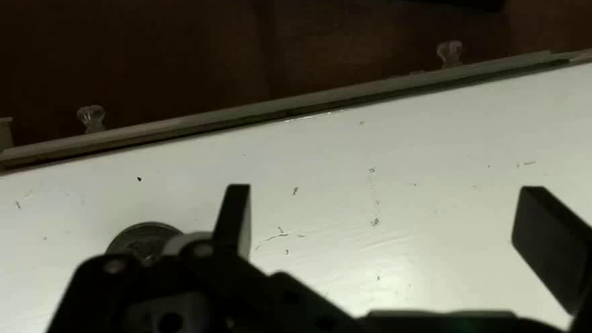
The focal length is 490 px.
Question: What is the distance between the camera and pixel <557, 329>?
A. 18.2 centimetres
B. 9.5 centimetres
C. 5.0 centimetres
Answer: B. 9.5 centimetres

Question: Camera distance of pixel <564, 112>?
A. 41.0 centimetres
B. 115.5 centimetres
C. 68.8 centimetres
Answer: A. 41.0 centimetres

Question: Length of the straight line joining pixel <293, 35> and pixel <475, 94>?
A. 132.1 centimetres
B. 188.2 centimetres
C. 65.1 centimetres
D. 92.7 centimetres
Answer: D. 92.7 centimetres

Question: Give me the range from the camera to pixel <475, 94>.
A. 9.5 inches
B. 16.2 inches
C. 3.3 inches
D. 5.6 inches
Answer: B. 16.2 inches

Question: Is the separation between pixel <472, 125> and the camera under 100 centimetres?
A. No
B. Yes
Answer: B. Yes

